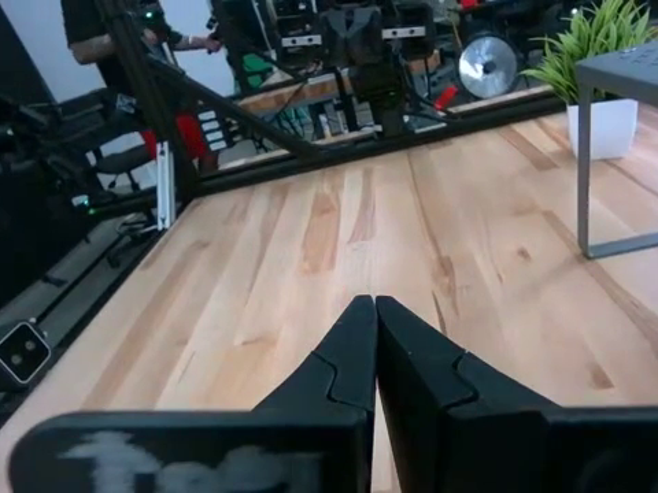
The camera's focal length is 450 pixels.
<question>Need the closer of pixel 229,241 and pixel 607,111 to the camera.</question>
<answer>pixel 607,111</answer>
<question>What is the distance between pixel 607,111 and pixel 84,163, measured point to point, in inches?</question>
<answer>32.7</answer>
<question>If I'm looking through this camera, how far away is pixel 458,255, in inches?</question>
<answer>16.2</answer>
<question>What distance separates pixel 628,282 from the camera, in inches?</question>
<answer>12.5</answer>
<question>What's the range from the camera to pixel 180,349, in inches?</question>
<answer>15.7</answer>
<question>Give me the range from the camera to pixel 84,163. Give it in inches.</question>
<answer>32.6</answer>
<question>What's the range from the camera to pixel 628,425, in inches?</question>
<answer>1.3</answer>
